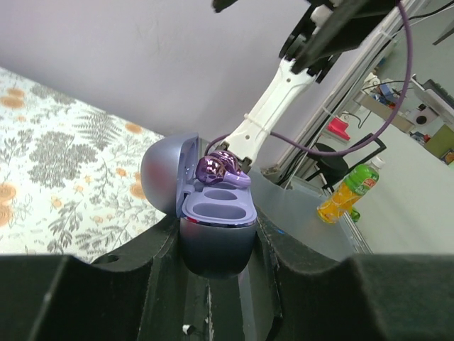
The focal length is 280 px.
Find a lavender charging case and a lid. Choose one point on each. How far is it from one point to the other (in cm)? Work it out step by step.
Lavender charging case: at (216, 213), depth ≈ 9.7 cm
Lid: at (169, 161), depth ≈ 9.2 cm
Offset across the image ≈ 2.4 cm
Depth offset = 9.7 - 9.2 = 0.5 cm
Distance = √(offset across the image² + depth offset²) = √(2.4² + 0.5²) = 2.5 cm
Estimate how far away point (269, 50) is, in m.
0.653
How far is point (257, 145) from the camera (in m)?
0.462
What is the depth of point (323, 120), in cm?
73.4
